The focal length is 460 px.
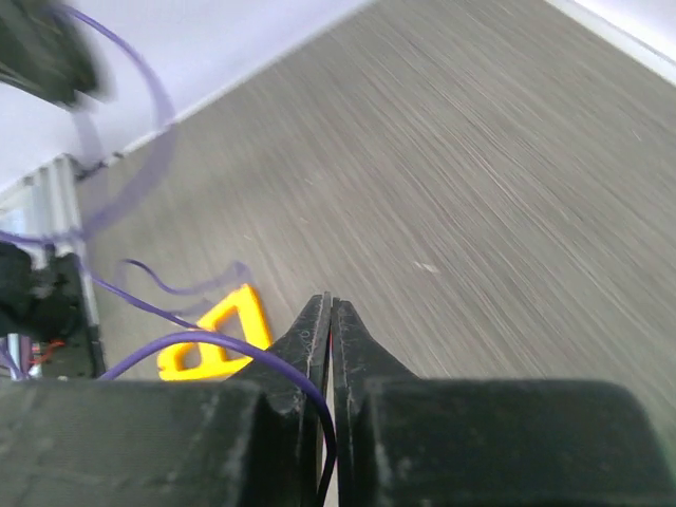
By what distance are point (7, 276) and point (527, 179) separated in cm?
55.8

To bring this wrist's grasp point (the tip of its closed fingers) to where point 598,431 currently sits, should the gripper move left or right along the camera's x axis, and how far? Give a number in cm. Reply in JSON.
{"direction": "right", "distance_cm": 2.2}

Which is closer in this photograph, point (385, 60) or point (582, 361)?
point (582, 361)

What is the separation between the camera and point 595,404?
0.034 m

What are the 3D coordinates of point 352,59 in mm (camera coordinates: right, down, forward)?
(20, -275, 647)

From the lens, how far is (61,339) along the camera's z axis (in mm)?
553

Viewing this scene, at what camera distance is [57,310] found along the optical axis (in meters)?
0.544

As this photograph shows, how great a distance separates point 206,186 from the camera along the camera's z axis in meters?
0.619

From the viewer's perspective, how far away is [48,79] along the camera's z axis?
148 mm

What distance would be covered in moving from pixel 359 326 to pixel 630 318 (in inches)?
14.81

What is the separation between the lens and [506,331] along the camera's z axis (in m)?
0.420

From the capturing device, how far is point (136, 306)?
1.836ft

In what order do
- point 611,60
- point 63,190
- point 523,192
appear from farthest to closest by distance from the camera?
point 63,190 > point 611,60 > point 523,192

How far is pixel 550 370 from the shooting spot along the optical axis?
39.4 cm

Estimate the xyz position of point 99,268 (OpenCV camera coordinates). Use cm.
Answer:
(-31.9, 2.1, 60.9)

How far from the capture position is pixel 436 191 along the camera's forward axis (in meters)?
0.509

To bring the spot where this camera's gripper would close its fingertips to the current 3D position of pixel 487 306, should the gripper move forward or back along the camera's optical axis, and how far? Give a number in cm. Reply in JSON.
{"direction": "forward", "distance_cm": 28.6}

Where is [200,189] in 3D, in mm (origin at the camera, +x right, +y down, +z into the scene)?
(-187, -87, 620)

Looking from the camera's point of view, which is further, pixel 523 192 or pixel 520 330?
pixel 523 192

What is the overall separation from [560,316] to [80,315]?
0.547 metres

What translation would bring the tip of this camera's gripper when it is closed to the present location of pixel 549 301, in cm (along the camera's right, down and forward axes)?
(19.9, 2.7, 27.1)

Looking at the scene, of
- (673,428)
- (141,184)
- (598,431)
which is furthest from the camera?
(141,184)

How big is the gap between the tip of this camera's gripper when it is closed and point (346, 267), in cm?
35.0

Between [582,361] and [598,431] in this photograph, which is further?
[582,361]

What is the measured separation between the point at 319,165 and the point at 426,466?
56.0 cm

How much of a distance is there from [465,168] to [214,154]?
0.344 metres

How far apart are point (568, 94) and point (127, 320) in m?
0.583
